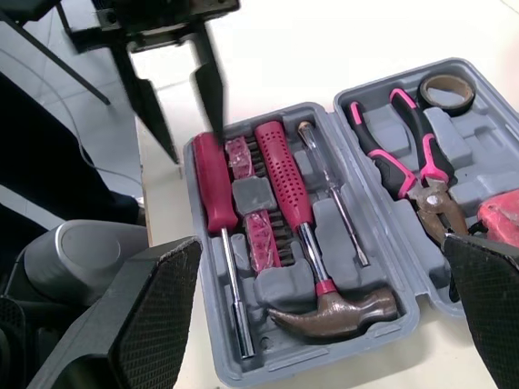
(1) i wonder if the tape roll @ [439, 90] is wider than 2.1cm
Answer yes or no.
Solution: Yes
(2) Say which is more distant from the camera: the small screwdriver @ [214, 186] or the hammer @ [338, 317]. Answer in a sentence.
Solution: The farther one is the small screwdriver.
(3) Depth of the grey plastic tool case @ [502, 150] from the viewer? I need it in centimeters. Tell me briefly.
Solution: Estimated at 25.6cm.
